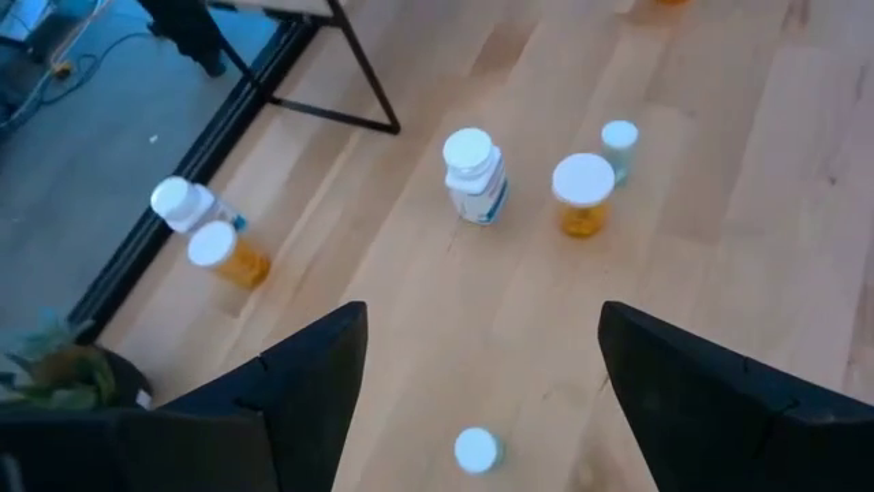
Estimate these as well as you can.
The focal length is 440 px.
If the smaller white-capped bottle near (620, 134) is pushed straight away from the white bottle near (471, 155), which way does the smaller white-capped bottle near (620, 134) slide in the image, right or left?
1: right
2: left
Answer: 1: right
If the image is cropped to the columns between its right edge and the smaller white-capped bottle near (620, 134)'s center, is the white bottle near (471, 155)'s center inside the crop?
1: no
2: yes
Answer: 1: no
